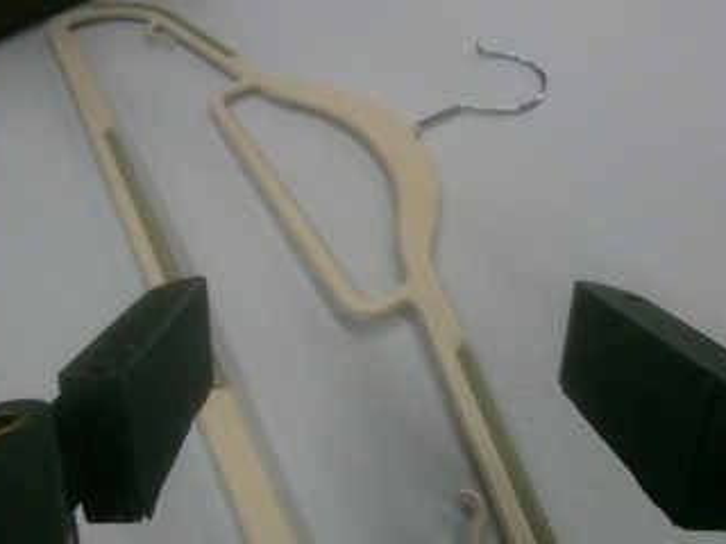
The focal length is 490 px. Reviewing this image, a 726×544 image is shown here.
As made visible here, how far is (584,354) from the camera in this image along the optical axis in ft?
0.31

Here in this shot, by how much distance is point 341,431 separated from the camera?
15.9 centimetres

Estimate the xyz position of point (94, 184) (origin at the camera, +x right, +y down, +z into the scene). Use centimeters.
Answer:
(-12.6, -4.1, 22.4)

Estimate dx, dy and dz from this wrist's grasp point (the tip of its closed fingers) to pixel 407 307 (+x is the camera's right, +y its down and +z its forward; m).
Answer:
(0.012, 0.006, 0.069)

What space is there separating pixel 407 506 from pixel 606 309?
0.09m

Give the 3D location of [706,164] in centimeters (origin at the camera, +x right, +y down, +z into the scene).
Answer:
(14.7, -4.6, 21.6)

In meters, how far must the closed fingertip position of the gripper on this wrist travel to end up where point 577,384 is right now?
0.04

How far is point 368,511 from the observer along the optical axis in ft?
0.48

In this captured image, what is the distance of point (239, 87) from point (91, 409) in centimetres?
22.6

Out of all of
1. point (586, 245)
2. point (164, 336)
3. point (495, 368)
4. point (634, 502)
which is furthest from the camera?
point (586, 245)

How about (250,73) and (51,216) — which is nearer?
(51,216)

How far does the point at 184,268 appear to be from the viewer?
19.6 cm

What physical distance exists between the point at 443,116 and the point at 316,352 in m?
0.13

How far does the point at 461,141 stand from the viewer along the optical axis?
0.753 feet

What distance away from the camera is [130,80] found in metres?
0.27

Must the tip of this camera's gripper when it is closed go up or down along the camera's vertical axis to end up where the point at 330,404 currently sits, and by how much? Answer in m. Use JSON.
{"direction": "down", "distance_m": 0.038}

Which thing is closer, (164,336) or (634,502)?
(164,336)

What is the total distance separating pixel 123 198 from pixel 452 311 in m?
0.15

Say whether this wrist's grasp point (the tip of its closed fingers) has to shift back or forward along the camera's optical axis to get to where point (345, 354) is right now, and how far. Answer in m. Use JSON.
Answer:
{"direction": "forward", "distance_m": 0.061}

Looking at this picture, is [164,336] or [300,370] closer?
[164,336]

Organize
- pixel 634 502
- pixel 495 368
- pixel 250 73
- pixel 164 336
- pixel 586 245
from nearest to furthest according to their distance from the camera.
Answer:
pixel 164 336, pixel 634 502, pixel 495 368, pixel 586 245, pixel 250 73

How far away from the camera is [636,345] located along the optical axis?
8.2 centimetres

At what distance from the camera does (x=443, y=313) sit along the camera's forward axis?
6.98 inches

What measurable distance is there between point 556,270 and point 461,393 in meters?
0.06

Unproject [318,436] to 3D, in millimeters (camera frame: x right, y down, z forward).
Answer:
(-14, 53, 158)

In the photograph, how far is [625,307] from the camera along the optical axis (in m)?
0.09

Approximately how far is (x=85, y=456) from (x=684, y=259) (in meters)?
0.20
